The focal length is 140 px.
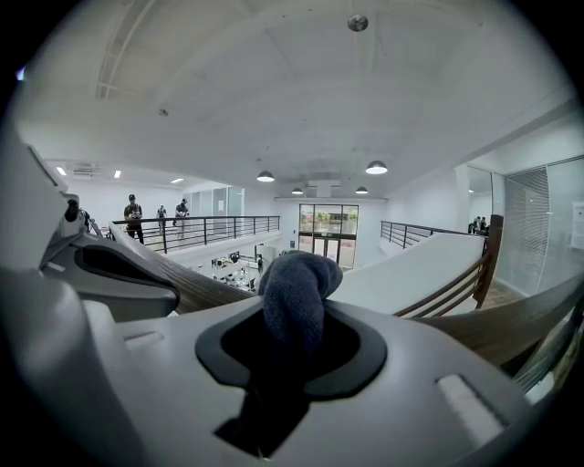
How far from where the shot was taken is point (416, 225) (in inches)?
123.77

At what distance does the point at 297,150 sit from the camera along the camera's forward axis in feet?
13.82

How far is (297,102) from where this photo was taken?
2.35m

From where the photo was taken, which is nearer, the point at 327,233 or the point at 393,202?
the point at 393,202

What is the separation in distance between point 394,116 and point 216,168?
4.92 m

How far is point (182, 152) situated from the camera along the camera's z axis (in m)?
2.58

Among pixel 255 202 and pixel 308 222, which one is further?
pixel 308 222

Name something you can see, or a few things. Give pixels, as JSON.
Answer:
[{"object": "handrail", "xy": [511, 324]}, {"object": "dark blue cloth", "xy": [297, 292]}]

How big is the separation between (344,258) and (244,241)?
5.54 metres

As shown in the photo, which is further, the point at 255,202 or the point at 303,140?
the point at 255,202

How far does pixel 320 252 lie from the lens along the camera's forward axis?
806.2 centimetres

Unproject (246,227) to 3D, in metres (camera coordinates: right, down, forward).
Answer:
(-2.166, -0.108, 5.926)

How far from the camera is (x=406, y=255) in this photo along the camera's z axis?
1.27m

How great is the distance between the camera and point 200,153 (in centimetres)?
299.8

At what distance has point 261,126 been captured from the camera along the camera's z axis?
307.6 cm

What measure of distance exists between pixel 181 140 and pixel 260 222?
15.790ft

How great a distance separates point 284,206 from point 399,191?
235.65 inches

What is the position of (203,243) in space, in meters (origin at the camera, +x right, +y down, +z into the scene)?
(-2.908, 0.416, 3.906)
